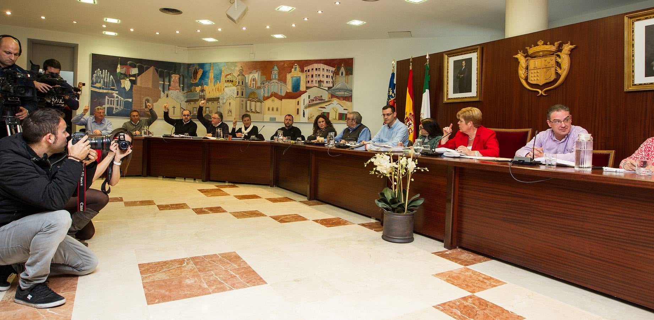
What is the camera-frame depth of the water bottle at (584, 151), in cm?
228.5
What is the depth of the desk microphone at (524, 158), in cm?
245.9
